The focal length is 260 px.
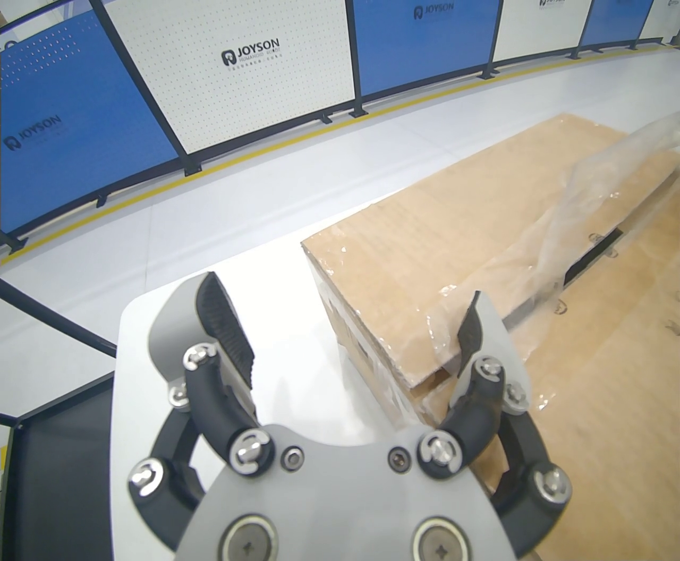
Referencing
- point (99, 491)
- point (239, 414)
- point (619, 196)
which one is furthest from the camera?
point (99, 491)

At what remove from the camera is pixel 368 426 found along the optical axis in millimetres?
245

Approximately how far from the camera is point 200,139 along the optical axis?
6.052ft

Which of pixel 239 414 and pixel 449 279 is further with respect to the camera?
pixel 449 279

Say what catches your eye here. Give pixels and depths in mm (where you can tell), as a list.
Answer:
- tape [588,212]
- box [425,239]: 155 mm

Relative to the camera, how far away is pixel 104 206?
1.835 metres

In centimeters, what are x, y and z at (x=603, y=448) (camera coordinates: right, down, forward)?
(9.4, 6.2, 8.3)

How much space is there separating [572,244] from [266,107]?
90.84 inches

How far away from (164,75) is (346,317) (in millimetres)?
2217

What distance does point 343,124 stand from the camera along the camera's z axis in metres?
2.119

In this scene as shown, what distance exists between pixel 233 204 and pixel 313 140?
875 mm

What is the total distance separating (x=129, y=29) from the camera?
128.1 centimetres

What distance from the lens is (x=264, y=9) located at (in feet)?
4.867

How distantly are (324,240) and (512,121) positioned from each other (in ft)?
7.769

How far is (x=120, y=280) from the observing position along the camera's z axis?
1.334 meters

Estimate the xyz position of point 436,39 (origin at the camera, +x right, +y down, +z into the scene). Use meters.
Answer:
(0.760, -2.058, 2.025)

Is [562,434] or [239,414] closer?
[239,414]

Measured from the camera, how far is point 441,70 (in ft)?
7.367
